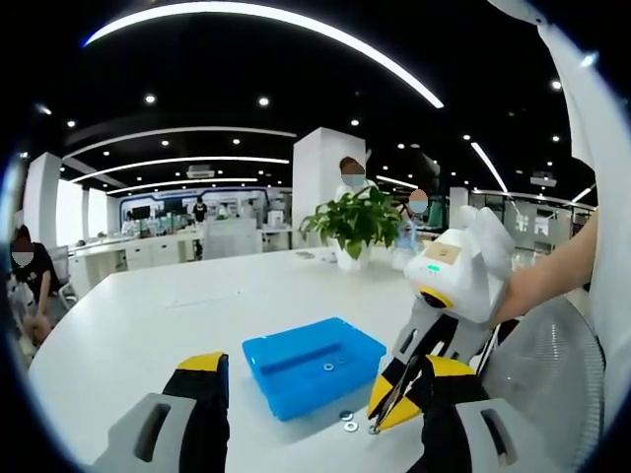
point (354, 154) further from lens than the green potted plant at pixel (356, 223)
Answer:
yes
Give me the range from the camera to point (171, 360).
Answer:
24.8 cm
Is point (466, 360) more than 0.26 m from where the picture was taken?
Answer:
no
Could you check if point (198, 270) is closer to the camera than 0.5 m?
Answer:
no
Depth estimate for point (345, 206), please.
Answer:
75.4 cm
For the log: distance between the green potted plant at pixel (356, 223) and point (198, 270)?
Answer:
69.3 cm
